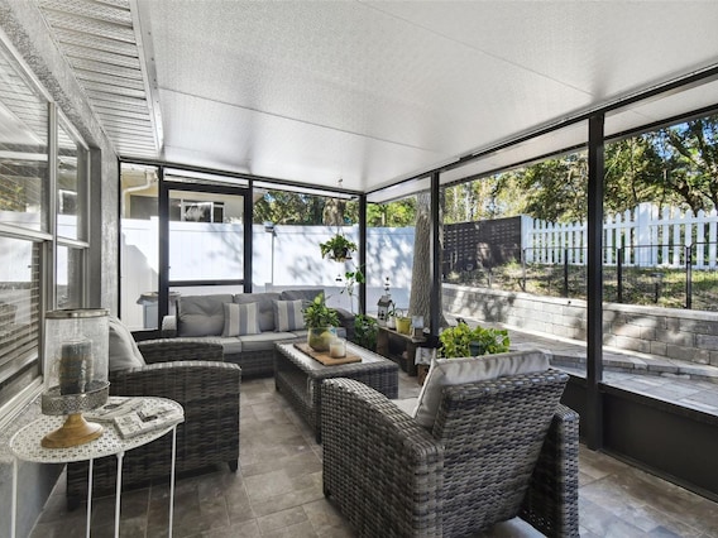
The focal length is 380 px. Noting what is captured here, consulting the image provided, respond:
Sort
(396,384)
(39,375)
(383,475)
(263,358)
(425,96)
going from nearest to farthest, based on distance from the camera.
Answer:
(383,475)
(39,375)
(425,96)
(396,384)
(263,358)

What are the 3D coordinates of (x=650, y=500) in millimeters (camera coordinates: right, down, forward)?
(1661, 1326, 2253)

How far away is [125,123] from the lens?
125 inches

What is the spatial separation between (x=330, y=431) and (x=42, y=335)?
1745 millimetres

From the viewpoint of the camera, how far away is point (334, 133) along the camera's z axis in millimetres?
3477

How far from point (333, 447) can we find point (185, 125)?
117 inches

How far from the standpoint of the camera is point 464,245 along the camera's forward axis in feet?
14.8

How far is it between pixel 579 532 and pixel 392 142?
3.17 metres

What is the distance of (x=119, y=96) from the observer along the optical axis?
264cm

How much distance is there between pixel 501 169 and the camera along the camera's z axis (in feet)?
14.0

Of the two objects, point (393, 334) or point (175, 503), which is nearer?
point (175, 503)

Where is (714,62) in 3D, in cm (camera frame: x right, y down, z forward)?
(195, -114, 218)

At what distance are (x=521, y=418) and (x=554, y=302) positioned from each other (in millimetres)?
2388

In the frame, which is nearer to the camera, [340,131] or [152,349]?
[152,349]

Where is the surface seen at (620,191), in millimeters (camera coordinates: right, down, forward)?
(2184, -654, 3294)

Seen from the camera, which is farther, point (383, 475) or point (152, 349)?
point (152, 349)

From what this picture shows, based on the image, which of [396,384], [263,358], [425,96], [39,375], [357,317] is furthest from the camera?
[357,317]

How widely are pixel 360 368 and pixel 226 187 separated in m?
3.32

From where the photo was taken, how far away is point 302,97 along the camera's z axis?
2.73m

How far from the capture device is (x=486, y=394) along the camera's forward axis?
4.96 feet

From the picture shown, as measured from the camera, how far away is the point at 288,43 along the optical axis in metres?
2.05

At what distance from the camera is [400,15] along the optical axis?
71.4 inches

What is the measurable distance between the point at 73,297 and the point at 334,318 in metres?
2.17
